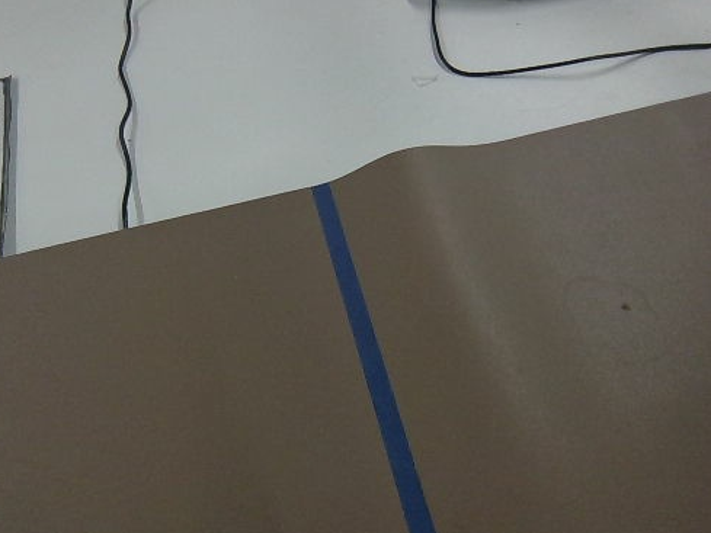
**Which sits further from the lens, pixel column 192, row 481 or pixel column 687, row 118?**
pixel column 687, row 118

**At what distance from the camera does pixel column 217, row 57 appear? A rough figure will do.**
60 cm

**Camera-to-pixel column 183, row 311 range? A rough figure will do.**
33 cm

**Compute the depth of pixel column 23, row 202 in camera coordinates. A rough figure will do.**
52 cm

**Compare the depth of pixel column 575, row 90 and pixel column 701, row 523. Which is farther?**
pixel column 575, row 90

